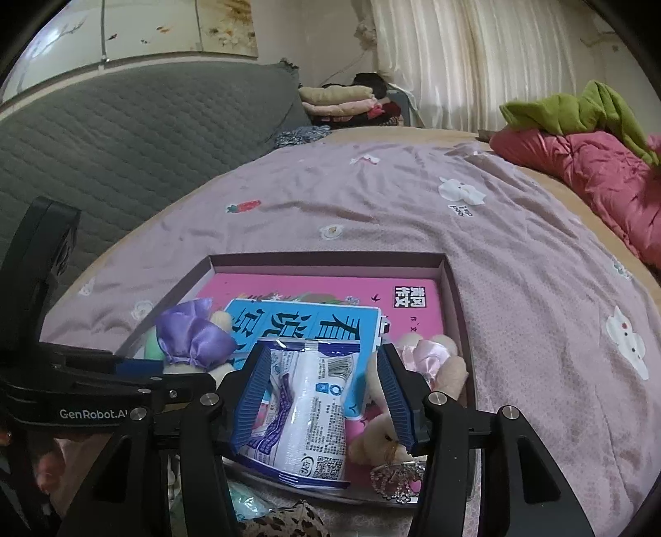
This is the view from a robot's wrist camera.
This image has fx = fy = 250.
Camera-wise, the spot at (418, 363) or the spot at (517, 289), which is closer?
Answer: spot at (418, 363)
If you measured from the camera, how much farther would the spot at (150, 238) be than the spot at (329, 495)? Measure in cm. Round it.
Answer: 36
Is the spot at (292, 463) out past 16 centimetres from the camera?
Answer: No
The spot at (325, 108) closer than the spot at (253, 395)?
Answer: No
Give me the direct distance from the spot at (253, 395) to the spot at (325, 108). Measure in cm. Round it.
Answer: 185
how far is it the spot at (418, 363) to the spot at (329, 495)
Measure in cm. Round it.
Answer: 9
